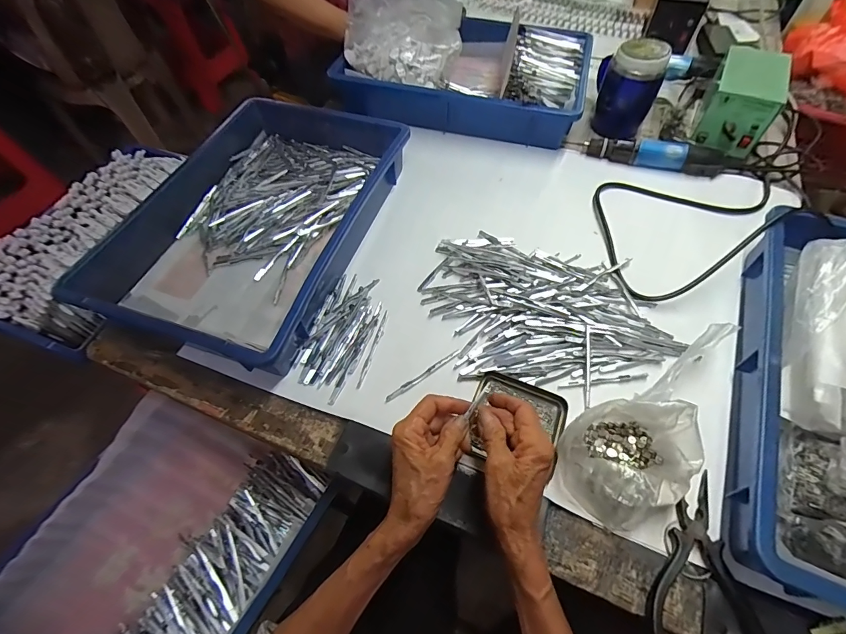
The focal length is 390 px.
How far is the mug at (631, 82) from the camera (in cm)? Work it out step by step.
Opposite edges: (643, 37), (612, 139)
Actual size parallel to the image plane ≈ 17.9 cm
Size in the image = √((643 - 612)² + (139 - 37)²) = 107 px
Depth = focal length · actual size / size in the image = 390 · 17.9 / 107 = 65.2 cm
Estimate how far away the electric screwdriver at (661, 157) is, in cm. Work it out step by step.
Opposite edges: (586, 142), (741, 167)
Actual size parallel to the image plane ≈ 25.4 cm
Size in the image = √((741 - 586)² + (167 - 142)²) = 157 px
Depth = focal length · actual size / size in the image = 390 · 25.4 / 157 = 63.1 cm
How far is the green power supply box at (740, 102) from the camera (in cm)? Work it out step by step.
Opposite edges: (768, 50), (727, 154)
Actual size parallel to the image plane ≈ 18.2 cm
Size in the image = √((768 - 727)² + (154 - 50)²) = 112 px
Depth = focal length · actual size / size in the image = 390 · 18.2 / 112 = 63.4 cm
